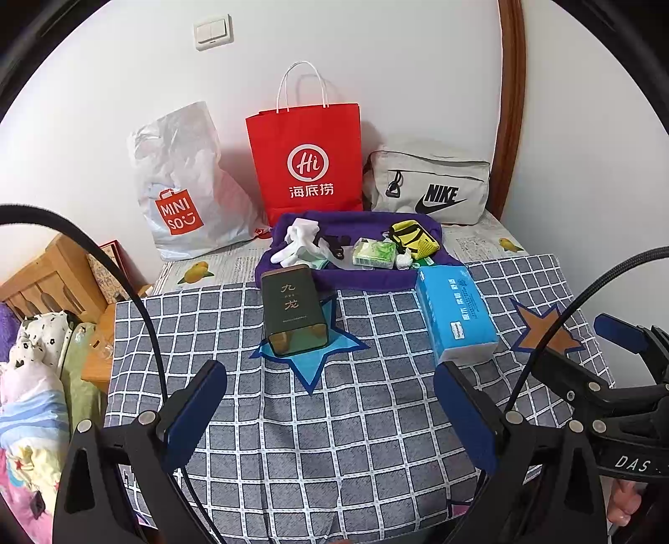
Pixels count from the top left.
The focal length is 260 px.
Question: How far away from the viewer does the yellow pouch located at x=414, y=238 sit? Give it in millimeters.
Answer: 501 mm

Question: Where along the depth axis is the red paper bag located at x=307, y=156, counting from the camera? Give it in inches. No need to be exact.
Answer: 19 in

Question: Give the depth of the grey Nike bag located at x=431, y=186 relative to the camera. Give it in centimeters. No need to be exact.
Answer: 53 cm

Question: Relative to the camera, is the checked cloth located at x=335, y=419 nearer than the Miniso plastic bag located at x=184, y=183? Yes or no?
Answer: yes

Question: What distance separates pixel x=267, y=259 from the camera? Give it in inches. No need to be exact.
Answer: 17 in

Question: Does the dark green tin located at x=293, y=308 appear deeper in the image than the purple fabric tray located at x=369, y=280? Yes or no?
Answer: no

